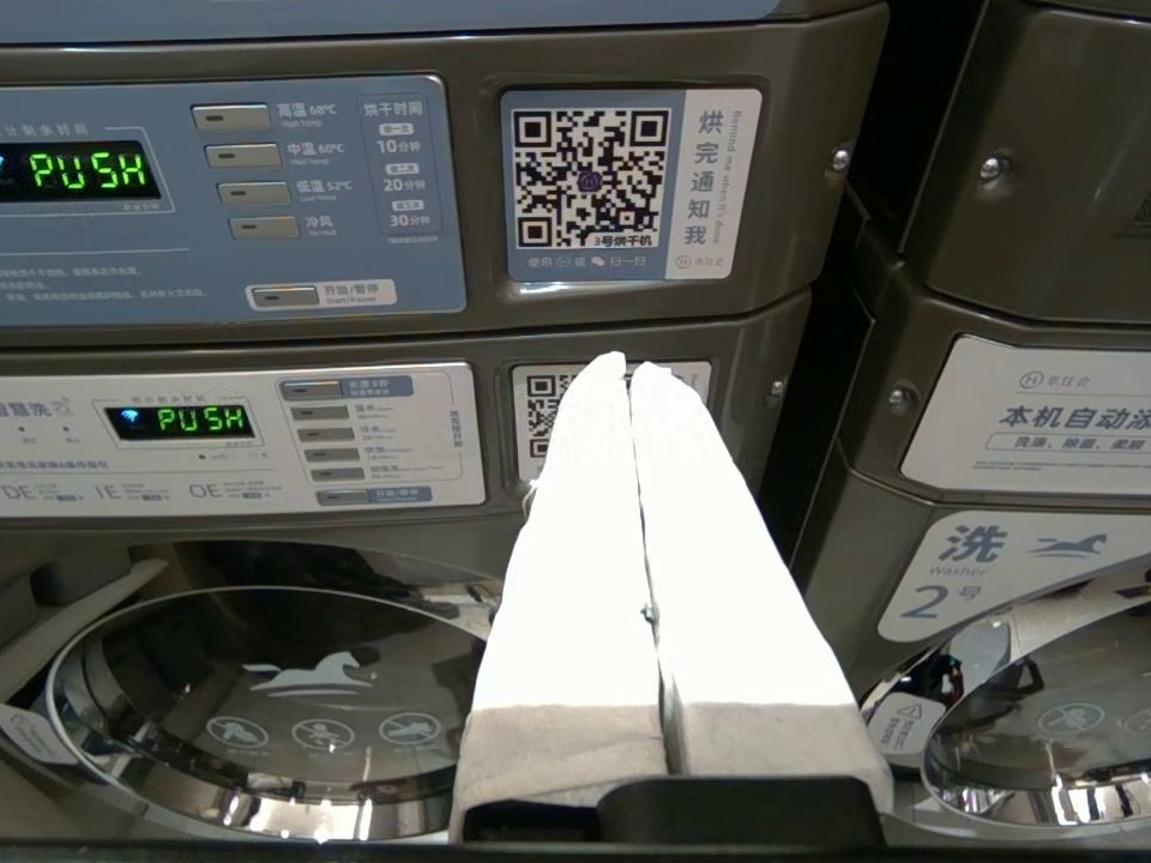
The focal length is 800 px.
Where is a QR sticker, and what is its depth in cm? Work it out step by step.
Position in the image: (589, 151)
Endpoints: (516, 177), (666, 177)
Size in the image = 666 - 516 = 150 px
Real size ~ 6.0 cm
Distance from the camera = focal length * real size / size in the image = 800 * 6.0 / 150 = 32.0 cm
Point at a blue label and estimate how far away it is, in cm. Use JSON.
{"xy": [30, 205], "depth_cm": 30.7}
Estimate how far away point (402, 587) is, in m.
0.530
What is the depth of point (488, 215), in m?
0.323
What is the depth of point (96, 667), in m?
0.609
